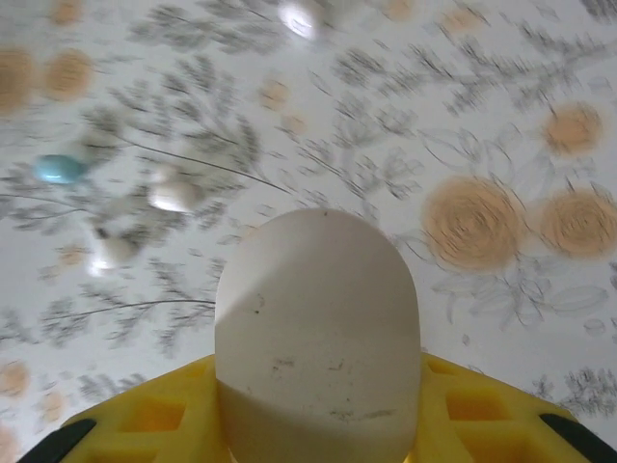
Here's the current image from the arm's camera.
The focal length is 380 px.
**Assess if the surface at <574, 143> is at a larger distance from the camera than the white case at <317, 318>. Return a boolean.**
True

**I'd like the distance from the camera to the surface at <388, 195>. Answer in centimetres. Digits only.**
16.4

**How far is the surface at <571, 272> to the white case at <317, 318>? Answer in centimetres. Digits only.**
12.9

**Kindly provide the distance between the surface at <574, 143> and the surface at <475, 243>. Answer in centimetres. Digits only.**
5.7

